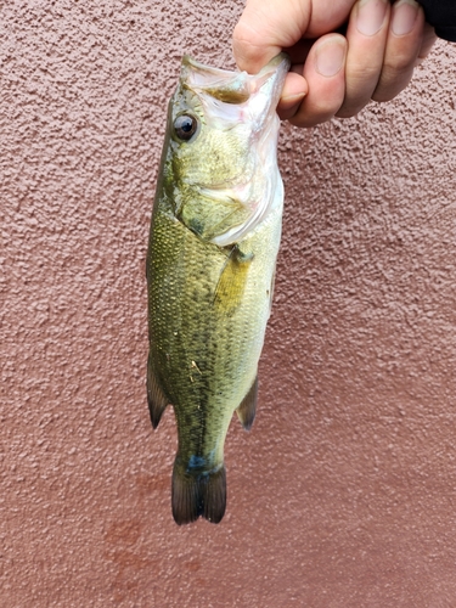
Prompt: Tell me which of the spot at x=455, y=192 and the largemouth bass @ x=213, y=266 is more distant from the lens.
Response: spot at x=455, y=192

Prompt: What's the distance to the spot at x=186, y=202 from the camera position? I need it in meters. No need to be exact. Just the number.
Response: 0.49

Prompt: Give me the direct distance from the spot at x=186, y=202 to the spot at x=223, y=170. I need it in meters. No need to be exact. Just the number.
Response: 0.03

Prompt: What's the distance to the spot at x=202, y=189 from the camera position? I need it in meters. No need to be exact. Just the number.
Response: 0.49

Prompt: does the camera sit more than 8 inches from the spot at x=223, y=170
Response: Yes.

